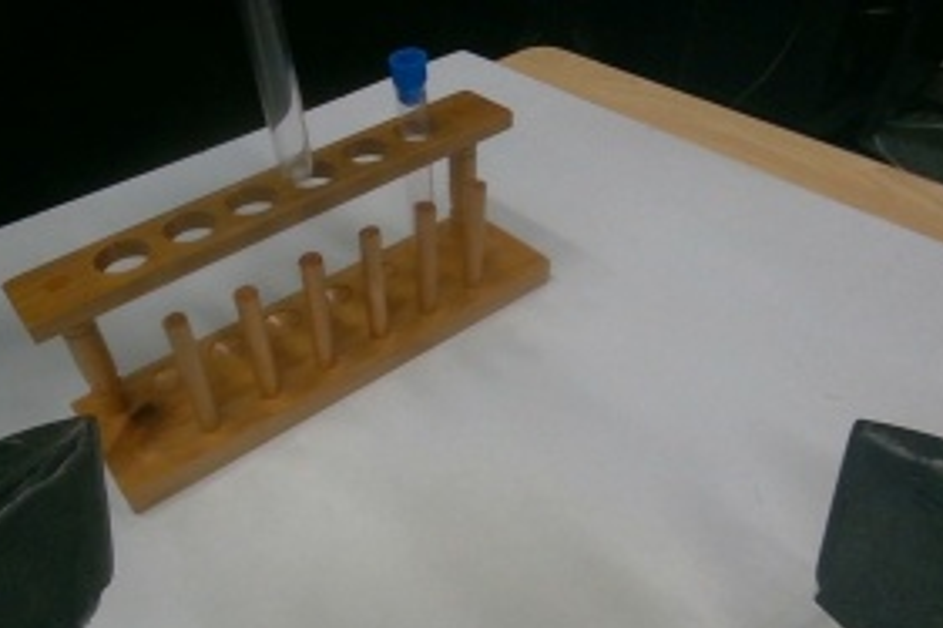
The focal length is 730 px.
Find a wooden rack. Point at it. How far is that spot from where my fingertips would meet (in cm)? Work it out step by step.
Where the fingertips would meet: pixel (446, 444), depth ≈ 11.2 cm
Wooden rack: pixel (239, 381), depth ≈ 33.5 cm
Forward = object depth - fingertip depth = 33.5 - 11.2 = 22.3 cm
Right of the fingertips ≈ -7.7 cm
Down from the fingertips ≈ -1.6 cm
Straight-line distance = √(forward² + right² + down²) = √(22.3² + (-7.7)² + (-1.6)²) = 23.6 cm
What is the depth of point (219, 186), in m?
0.49
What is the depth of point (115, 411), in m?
0.32
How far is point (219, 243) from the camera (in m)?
0.29
